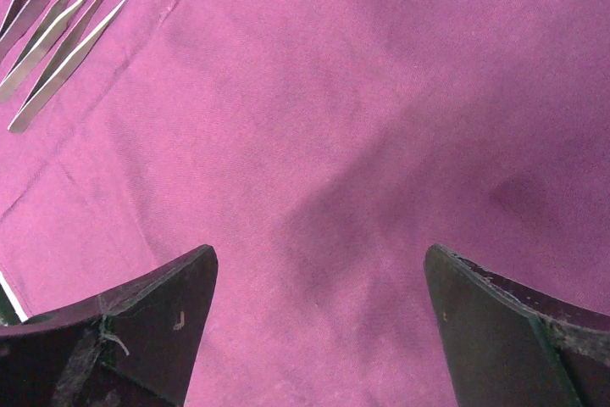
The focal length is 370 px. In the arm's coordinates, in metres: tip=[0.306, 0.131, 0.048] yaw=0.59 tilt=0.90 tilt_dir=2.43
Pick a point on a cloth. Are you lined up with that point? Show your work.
Cloth: at (319, 135)
Going straight down, the gripper lands at: (347, 241)
Gap right in the image ≈ -0.015 m
Gap up in the image ≈ 0.055 m
Image right, in the arm's axes = (cos(yaw), sin(yaw)) = (cos(0.59), sin(0.59)) = (0.831, 0.556)
Image up, in the arm's axes = (-sin(yaw), cos(yaw)) = (-0.556, 0.831)
Move = gap right × image right + gap up × image up = -0.015 × (0.831, 0.556) + 0.055 × (-0.556, 0.831) = (-0.043, 0.037) m
New position = tip + move = (0.306, 0.131) + (-0.043, 0.037) = (0.263, 0.168) m
Distance to move = √((-0.043)² + 0.037²) = 0.057 m
Lined up (within 0.02 m)? 0.057 ≥ 0.02, so no
